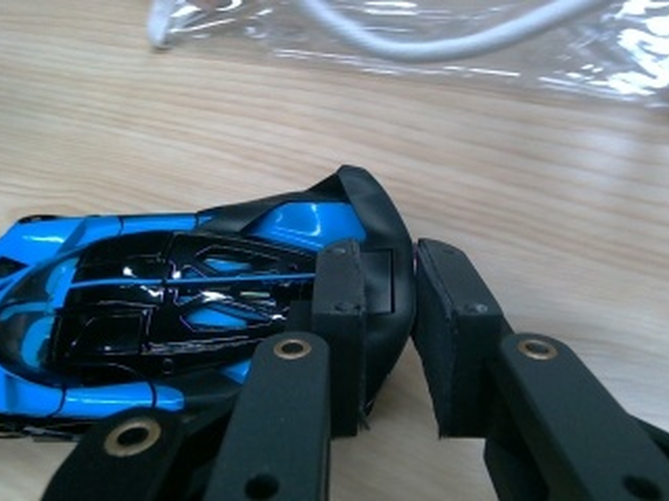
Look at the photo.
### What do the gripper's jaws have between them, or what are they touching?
The jaws are at one end of the toy car, with its edge between them.

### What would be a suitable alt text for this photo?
A black robotic gripper reaches over the end of a blue and black toy car on a wooden surface.

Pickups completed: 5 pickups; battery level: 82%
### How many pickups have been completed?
5 pickups have been completed.

### The point at <542, 213> is how far from the camera? Use centimetres.
14.5 centimeters

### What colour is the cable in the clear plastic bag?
White

